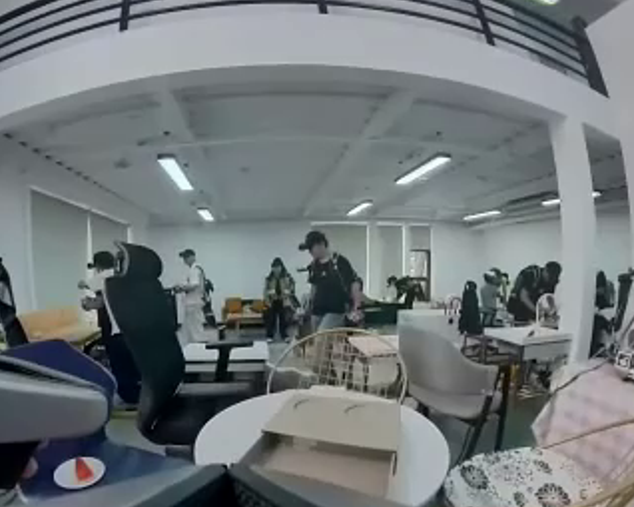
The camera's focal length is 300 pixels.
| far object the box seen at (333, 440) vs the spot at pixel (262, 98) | spot at pixel (262, 98) |
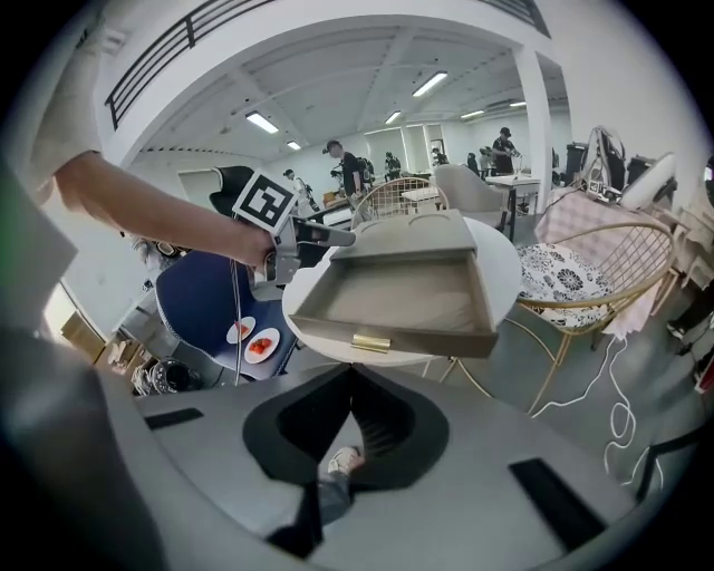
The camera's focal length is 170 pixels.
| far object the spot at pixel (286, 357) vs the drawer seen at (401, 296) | spot at pixel (286, 357) |
